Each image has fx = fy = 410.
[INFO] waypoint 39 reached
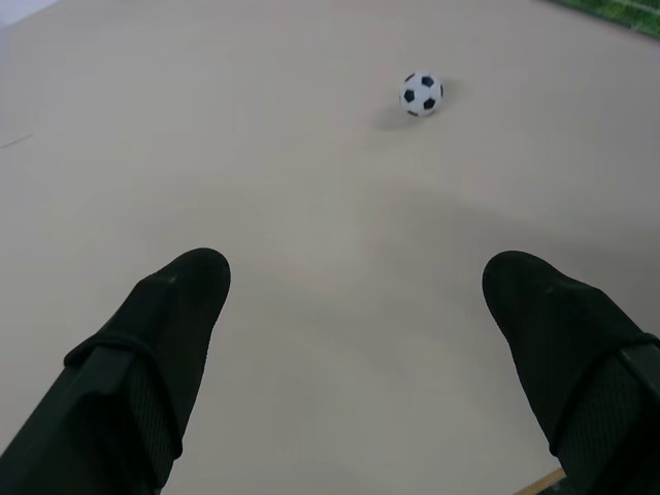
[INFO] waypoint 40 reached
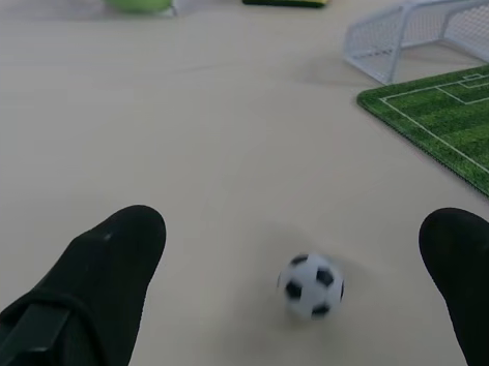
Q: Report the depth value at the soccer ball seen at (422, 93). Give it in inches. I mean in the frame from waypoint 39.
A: 9.5
